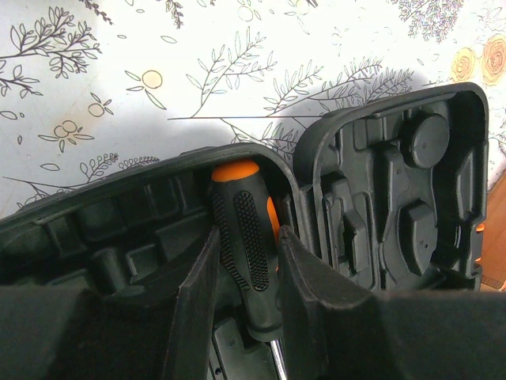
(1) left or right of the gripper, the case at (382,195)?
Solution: Right
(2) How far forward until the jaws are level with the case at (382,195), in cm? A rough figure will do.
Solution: 5 cm
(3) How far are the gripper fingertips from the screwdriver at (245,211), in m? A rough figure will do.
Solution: 0.02 m
